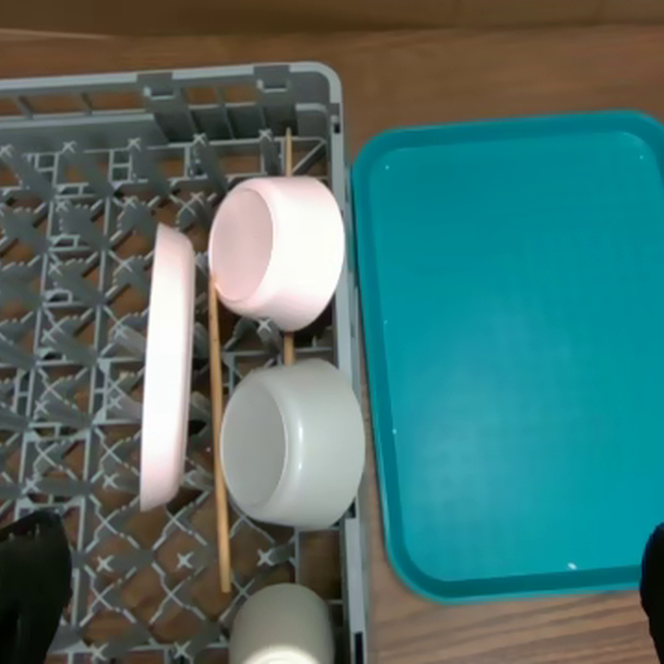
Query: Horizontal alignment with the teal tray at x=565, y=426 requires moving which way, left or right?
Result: Right, no doubt.
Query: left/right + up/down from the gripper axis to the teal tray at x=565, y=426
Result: The gripper should go 6.7 inches to the right and 8.4 inches down.
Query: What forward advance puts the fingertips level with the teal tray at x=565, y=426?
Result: It's 13.3 inches.
